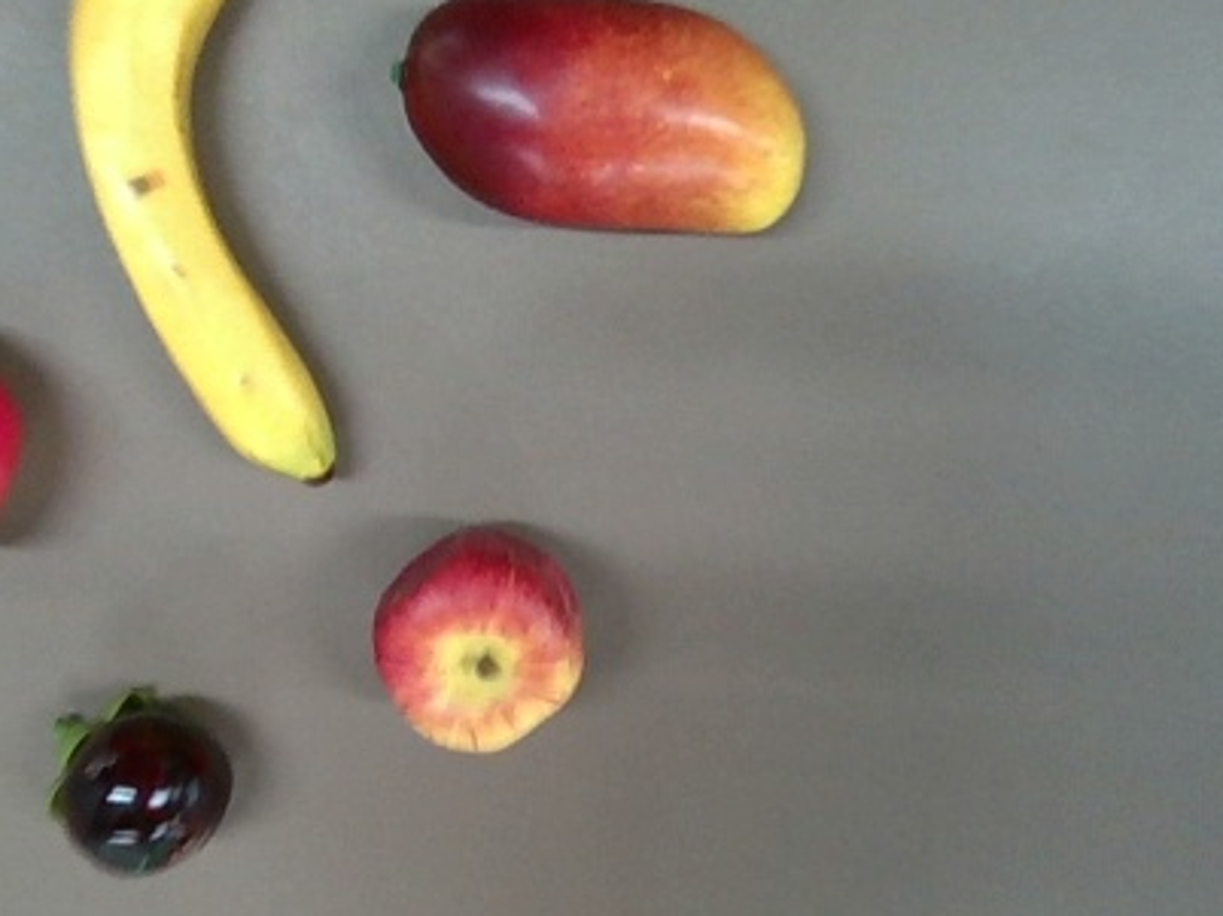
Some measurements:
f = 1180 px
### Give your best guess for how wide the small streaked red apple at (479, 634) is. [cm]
Approx. 7.1 centimeters

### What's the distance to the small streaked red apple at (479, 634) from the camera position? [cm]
Approx. 37.3 centimeters

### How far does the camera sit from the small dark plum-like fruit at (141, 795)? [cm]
Approx. 41.2 centimeters

